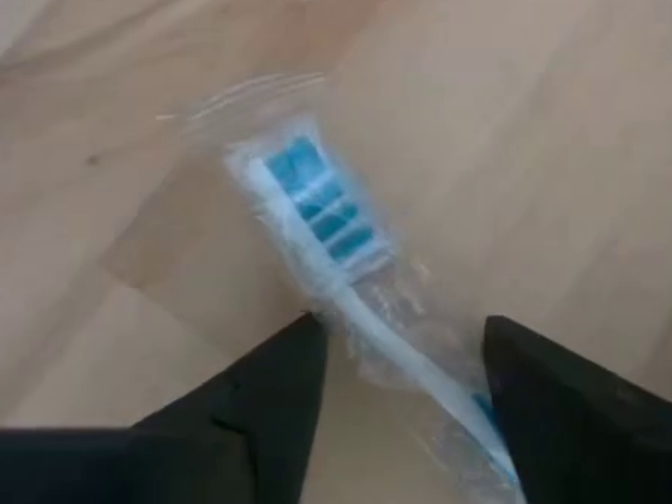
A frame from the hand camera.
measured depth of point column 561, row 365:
7.6 cm
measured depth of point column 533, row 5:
11.6 cm
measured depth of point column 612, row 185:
11.3 cm
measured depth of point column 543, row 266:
11.0 cm
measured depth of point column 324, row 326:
10.5 cm
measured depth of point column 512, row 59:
11.4 cm
